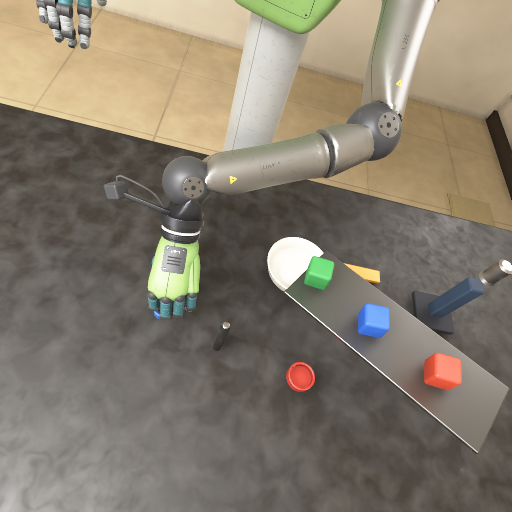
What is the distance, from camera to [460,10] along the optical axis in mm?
2209

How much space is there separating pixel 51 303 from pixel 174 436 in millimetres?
312

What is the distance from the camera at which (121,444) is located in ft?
1.892

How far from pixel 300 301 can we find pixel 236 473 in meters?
0.290

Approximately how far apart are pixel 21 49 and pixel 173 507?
244.9 cm

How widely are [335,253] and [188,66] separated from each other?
1974 millimetres

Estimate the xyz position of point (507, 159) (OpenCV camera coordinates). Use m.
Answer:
(1.651, -0.633, 2.476)

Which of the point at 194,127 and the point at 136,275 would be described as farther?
the point at 194,127

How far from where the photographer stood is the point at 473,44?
2357 millimetres

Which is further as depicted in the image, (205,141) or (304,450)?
(205,141)

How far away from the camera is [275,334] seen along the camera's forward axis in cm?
72.3

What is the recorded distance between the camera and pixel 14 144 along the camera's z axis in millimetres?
812

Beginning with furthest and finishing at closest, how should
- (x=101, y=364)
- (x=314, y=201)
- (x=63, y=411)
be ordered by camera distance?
(x=314, y=201) → (x=101, y=364) → (x=63, y=411)

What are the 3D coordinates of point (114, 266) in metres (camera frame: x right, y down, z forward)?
(-0.270, 0.020, 0.721)

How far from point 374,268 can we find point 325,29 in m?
2.117

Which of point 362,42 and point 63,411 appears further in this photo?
point 362,42

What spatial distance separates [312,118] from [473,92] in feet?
4.015

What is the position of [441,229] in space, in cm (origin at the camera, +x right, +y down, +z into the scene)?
(47.7, -6.8, 97.0)

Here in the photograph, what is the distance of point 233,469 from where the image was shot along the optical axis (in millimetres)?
593

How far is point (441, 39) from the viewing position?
7.722 feet

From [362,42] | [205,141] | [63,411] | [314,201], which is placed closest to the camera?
[63,411]

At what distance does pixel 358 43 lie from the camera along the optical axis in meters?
2.431

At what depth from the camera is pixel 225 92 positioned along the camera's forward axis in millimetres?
2283
